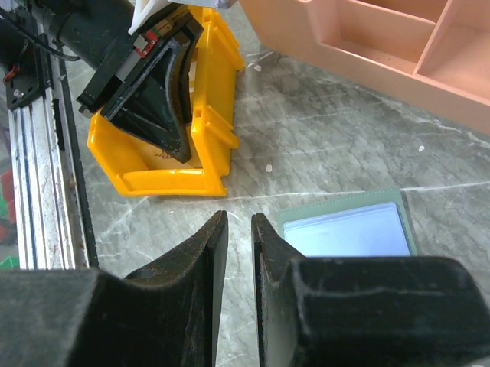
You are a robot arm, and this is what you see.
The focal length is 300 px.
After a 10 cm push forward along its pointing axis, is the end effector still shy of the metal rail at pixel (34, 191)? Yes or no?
Yes.
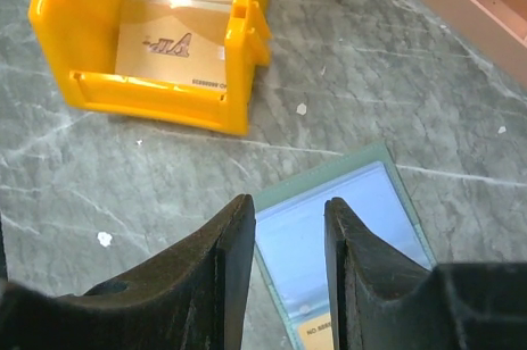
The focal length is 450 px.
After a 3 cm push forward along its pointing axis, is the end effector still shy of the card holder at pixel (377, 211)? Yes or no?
Yes.
